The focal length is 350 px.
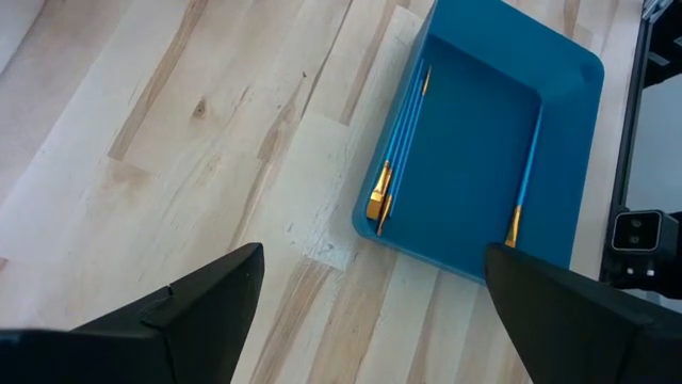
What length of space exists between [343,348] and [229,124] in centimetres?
22.0

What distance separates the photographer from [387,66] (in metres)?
0.356

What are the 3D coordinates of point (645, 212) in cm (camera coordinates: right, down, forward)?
(31.5, 1.8, 35.7)

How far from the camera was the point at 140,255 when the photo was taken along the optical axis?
0.891ft

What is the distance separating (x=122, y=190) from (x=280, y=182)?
0.416 feet

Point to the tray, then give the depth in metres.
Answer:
(480, 140), 0.367 metres

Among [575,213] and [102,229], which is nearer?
[102,229]

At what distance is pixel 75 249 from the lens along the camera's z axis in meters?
0.261

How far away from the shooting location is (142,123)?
0.288 metres

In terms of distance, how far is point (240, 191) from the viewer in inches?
11.76

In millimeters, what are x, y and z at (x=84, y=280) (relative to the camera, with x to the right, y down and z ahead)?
(-197, 64, 259)

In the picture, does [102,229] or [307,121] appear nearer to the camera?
[102,229]

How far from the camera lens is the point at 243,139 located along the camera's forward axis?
0.307 metres

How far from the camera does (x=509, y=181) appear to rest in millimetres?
367

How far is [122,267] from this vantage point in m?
0.267

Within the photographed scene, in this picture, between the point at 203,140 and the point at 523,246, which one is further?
the point at 523,246

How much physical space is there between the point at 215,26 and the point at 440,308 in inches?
13.29

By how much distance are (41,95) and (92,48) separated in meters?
0.055
